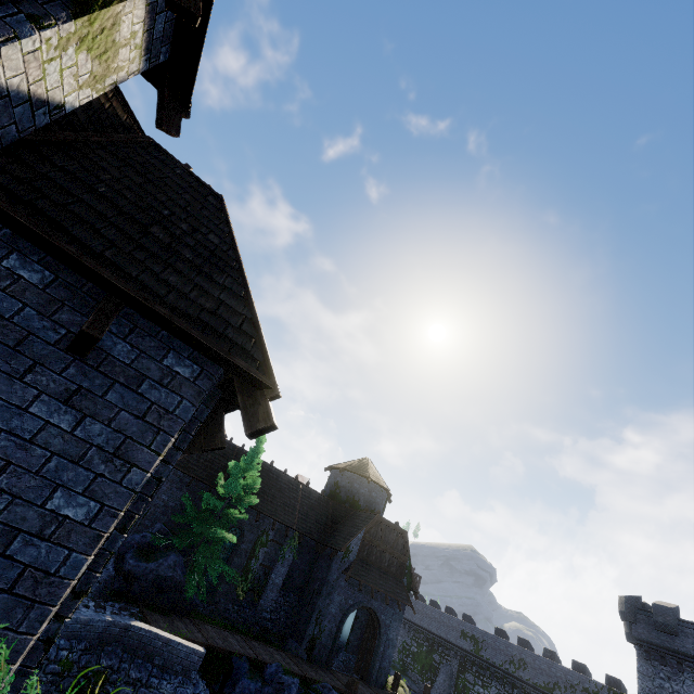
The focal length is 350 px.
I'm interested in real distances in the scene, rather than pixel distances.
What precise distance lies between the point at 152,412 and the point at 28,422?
0.92 m

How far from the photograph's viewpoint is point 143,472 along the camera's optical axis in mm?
3322

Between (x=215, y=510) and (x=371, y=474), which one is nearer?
(x=215, y=510)

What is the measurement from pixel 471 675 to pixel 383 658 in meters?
25.8

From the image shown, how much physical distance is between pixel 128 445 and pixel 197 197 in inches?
159

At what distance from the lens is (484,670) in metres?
37.9

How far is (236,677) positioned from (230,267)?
19053mm

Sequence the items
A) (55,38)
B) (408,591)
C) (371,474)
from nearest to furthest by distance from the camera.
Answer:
1. (55,38)
2. (408,591)
3. (371,474)

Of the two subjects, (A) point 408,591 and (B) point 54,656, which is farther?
(A) point 408,591

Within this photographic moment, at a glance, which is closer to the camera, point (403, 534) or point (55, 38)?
point (55, 38)

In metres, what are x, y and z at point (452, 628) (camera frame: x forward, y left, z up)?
(42.72, -13.02, -34.64)

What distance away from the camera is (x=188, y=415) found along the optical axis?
145 inches

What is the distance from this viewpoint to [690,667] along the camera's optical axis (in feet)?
84.2

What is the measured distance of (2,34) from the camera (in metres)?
2.60

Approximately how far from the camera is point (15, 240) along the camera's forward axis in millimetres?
3230

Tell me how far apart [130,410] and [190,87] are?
423 centimetres

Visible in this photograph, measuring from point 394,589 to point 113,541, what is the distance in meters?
25.6

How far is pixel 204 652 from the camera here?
12.6 m

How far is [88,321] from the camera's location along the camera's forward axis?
2785 millimetres

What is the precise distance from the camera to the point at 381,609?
921 inches

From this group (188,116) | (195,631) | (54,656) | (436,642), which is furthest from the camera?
(436,642)

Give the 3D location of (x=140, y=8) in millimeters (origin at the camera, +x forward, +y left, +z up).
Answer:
(3498, 2082, 3416)

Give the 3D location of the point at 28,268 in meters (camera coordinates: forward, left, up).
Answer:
(3.23, 2.96, 0.73)
